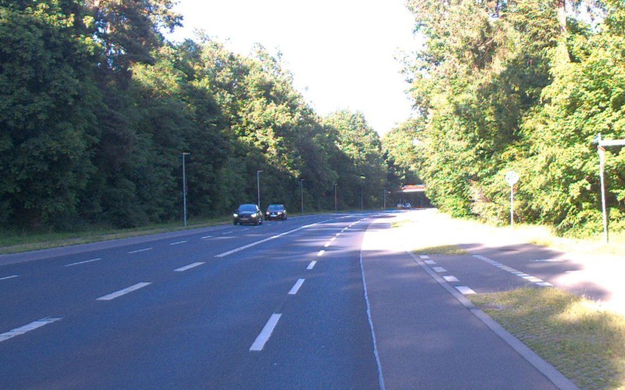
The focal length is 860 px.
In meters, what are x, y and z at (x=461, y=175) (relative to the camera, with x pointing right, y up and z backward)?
(10.41, 1.35, -59.76)

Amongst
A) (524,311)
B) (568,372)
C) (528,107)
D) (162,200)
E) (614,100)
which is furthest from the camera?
(162,200)

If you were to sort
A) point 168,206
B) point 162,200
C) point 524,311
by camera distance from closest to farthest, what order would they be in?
point 524,311 < point 162,200 < point 168,206

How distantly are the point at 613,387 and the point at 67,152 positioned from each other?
35.3 meters

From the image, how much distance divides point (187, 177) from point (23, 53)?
37.7 m

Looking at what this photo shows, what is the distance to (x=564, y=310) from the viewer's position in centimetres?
1231

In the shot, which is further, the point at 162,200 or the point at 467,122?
the point at 162,200

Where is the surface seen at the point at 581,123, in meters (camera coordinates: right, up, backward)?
(9.85, 2.51, -31.09)

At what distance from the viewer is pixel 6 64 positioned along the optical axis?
1471 inches

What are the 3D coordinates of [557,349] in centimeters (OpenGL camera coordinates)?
(264, -159, -916)

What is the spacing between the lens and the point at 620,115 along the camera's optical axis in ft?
95.8

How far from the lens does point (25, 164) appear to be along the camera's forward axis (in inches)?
1543

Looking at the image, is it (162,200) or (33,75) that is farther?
(162,200)

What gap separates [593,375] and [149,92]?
226 feet

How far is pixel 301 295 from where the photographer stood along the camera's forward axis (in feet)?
48.2

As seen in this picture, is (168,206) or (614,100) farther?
(168,206)

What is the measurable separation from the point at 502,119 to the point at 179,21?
32.1 metres

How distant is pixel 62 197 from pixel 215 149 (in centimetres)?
3389

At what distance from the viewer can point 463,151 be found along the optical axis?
171ft

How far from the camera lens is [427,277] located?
19.0 metres

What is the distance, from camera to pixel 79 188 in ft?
152

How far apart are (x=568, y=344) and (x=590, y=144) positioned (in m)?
22.7

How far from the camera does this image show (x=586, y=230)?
104ft
